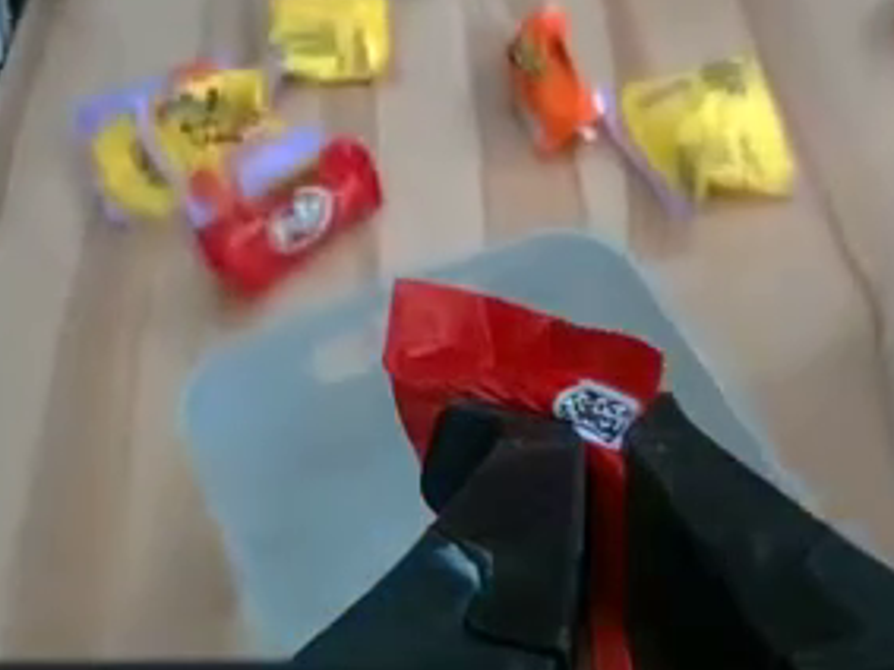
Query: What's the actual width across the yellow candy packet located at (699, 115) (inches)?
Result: About 2.6in
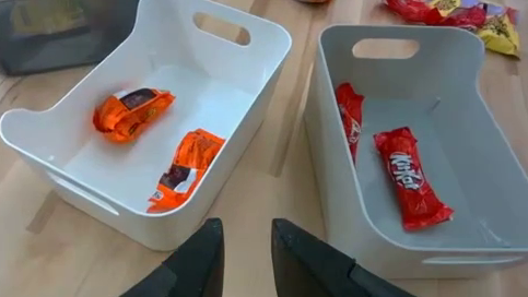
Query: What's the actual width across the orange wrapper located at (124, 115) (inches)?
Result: About 1.3in
